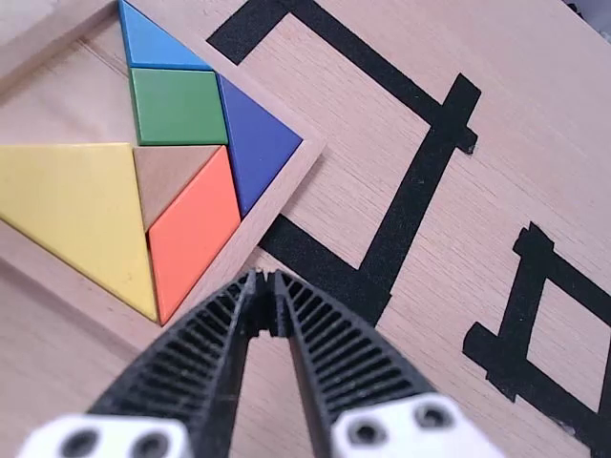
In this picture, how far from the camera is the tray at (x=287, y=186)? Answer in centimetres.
18.9 centimetres.
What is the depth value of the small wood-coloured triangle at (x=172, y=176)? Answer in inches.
6.7 inches.
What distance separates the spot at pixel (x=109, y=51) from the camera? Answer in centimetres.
18.5 centimetres.
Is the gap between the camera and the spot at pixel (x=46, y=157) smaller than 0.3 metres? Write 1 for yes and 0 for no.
1
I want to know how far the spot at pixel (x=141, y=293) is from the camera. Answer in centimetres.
15.2 centimetres.
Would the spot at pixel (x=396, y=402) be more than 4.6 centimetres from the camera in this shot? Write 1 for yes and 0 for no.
1
